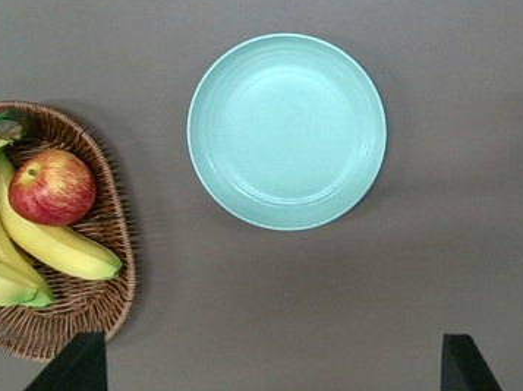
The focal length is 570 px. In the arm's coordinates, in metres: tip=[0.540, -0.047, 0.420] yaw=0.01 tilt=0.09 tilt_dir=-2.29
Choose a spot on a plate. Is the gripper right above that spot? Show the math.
Plate: at (286, 117)
Where the gripper would land: (326, 127)
Error right in the picture ~ -0.042 m
Error up in the picture ~ 0.010 m
Picture right, in the arm's axes = (cos(yaw), sin(yaw)) = (cos(0.01), sin(0.01)) = (1.000, 0.010)
Picture up, in the arm's axes = (-sin(yaw), cos(yaw)) = (-0.010, 1.000)
Move = error right * picture right + error up * picture up = -0.042 * (1.000, 0.010) + 0.010 * (-0.010, 1.000) = (-0.042, 0.010) m
Target = tip + move = (0.540, -0.047) + (-0.042, 0.010) = (0.498, -0.037) m
Length of the move = sqrt((-0.042)**2 + 0.010**2) = 0.043 m
Lined up (within 0.02 m)? 0.043 >= 0.02, so no
